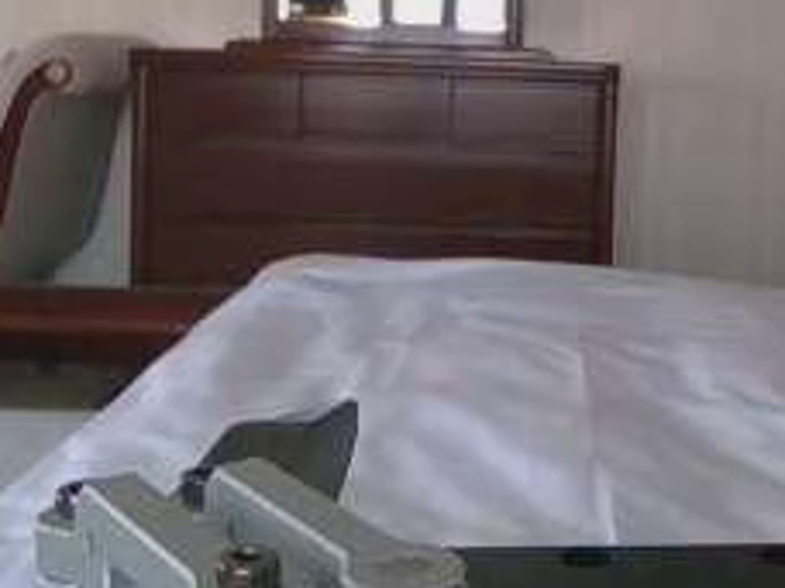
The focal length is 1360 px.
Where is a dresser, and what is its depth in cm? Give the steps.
Position in the image: (284, 142)
Edges: (135, 163), (611, 163)
Size in the image = 611 - 135 = 476 px
Actual size: about 112.9 cm
Depth = focal length * actual size / size in the image = 1360 * 112.9 / 476 = 322.6 cm
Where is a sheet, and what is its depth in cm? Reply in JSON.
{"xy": [545, 400], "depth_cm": 112.0}
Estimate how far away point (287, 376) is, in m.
1.229
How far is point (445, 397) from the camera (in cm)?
112.8
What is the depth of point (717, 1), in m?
3.747
